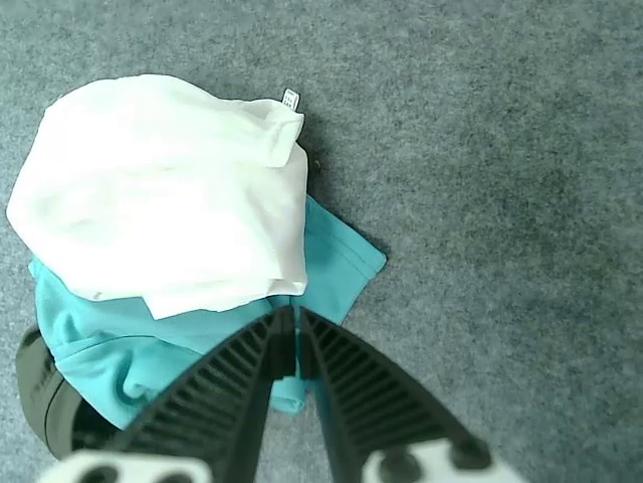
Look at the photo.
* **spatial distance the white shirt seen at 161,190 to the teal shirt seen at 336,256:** 10.3 cm
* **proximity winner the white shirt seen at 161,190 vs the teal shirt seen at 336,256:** The white shirt
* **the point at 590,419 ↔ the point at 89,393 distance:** 27.8 cm
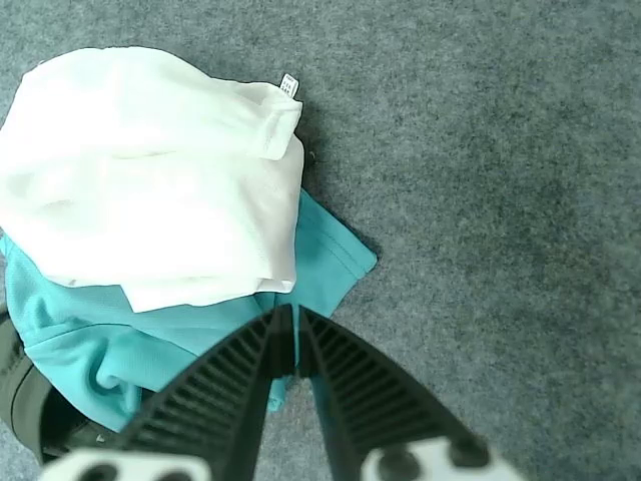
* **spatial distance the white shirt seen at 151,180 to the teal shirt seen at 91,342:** 9.1 cm
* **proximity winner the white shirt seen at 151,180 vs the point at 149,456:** The point at 149,456
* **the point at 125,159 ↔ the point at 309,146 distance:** 10.3 cm
